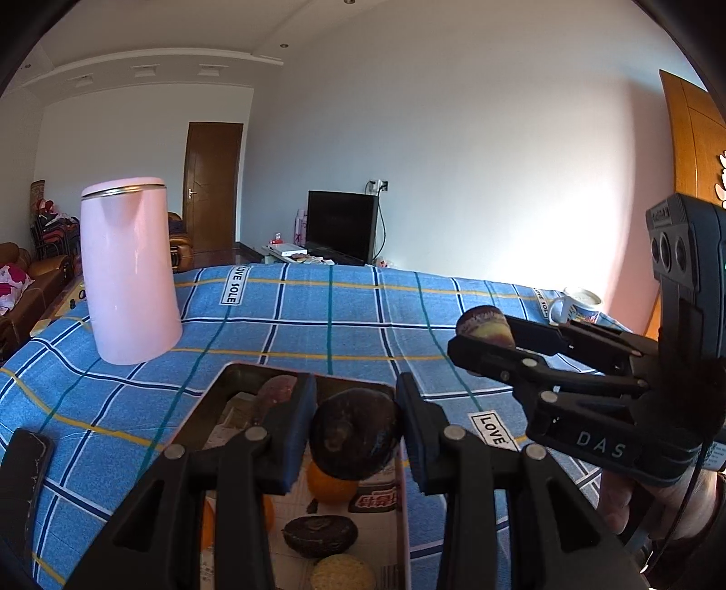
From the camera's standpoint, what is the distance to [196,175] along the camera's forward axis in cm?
327.8

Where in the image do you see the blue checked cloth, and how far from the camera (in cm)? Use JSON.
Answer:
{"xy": [318, 318], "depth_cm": 40.6}

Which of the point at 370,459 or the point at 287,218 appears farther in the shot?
the point at 287,218

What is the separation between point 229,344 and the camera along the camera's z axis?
32.6 cm

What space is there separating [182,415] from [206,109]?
178.53 inches

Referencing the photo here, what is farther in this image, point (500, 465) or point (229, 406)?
point (229, 406)

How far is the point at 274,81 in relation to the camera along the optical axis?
2625mm

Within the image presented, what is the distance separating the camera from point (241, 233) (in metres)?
4.072

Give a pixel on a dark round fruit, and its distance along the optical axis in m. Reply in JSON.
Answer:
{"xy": [355, 439], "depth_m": 0.091}

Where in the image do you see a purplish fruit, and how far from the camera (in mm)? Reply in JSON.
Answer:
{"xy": [277, 390], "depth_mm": 197}

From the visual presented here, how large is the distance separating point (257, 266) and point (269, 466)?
429mm

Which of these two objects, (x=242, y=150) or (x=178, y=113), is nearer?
(x=178, y=113)

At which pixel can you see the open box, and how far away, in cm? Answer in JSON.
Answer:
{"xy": [218, 386], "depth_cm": 20.4}

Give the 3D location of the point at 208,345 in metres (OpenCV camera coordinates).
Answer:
(-0.188, 0.044, 0.319)

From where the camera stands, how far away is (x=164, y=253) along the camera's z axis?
11.02 inches

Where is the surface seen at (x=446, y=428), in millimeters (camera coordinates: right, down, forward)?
(29, 37, 79)

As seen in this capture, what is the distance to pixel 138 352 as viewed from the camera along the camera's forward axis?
0.256m

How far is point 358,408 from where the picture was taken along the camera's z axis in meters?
0.098

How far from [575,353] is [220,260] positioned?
3.935 metres

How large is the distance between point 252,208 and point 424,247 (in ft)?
9.670

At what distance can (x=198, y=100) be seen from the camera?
8.834ft
